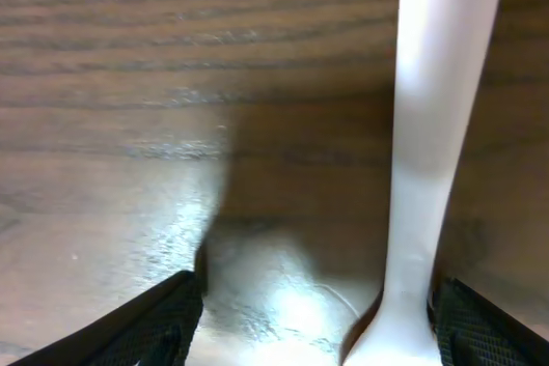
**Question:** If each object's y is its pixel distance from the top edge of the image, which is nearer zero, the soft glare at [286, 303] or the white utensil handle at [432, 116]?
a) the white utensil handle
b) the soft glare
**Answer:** a

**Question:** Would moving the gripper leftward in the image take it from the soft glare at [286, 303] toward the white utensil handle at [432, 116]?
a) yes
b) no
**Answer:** b

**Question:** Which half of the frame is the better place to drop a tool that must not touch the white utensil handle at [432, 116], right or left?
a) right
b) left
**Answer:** b

